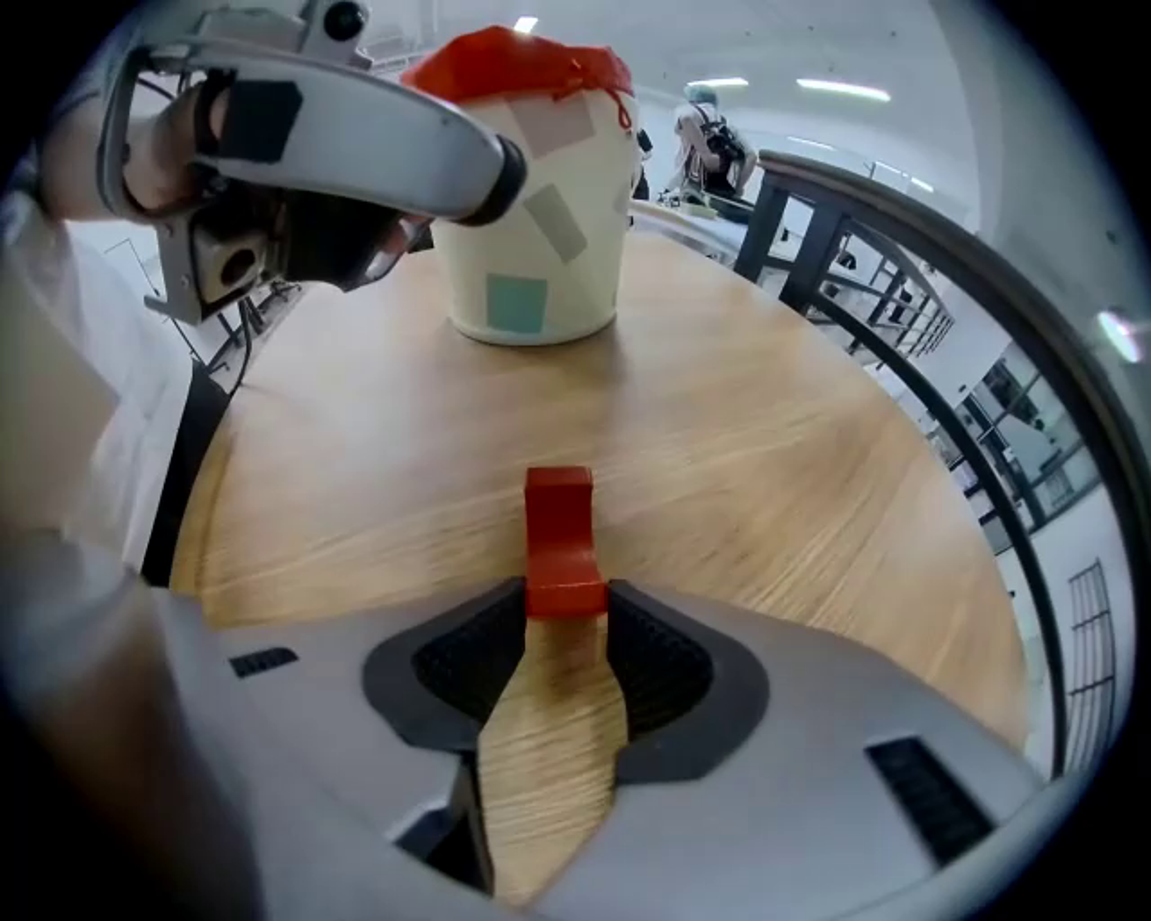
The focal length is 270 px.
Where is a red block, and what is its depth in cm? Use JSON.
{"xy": [565, 583], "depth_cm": 10.8}
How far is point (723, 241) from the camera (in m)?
0.764
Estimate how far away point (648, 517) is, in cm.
14.5
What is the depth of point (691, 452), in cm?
17.1
